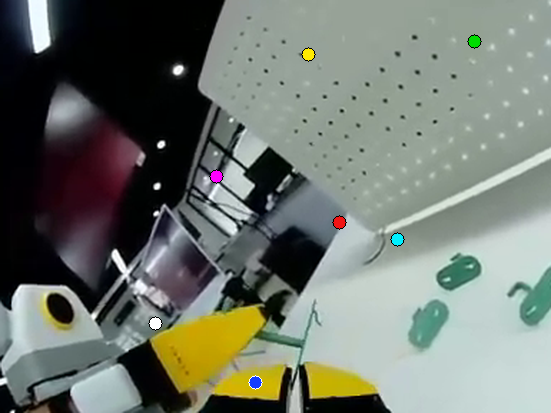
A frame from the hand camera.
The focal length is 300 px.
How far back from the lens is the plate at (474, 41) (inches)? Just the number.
8

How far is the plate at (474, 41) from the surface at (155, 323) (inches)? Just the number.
252

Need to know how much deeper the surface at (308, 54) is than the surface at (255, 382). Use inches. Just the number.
8

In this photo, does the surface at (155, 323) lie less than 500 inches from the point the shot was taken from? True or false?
True.

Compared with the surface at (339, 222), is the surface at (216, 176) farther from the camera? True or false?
True.

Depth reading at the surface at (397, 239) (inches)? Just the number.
16

